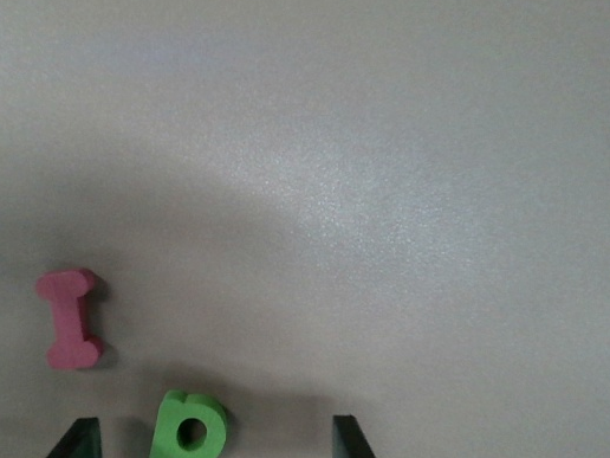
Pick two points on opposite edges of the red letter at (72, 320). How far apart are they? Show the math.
Physical size ≈ 3.3 cm
Edges: (68, 268), (76, 369)
Size in pixels = sqrt((76 - 68)^2 + (369 - 268)^2) = 101 px
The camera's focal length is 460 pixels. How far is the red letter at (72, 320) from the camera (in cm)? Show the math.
Distance from the camera = focal length * physical size / size in pixels = 460 * 3.3 / 101 = 15.0 cm
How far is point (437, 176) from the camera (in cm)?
15.6
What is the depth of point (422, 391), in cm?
16.4
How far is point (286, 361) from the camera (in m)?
0.160
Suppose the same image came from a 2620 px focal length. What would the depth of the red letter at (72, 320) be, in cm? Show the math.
Distance from the camera = focal length * physical size / size in pixels = 2620 * 3.3 / 101 = 85.6 cm
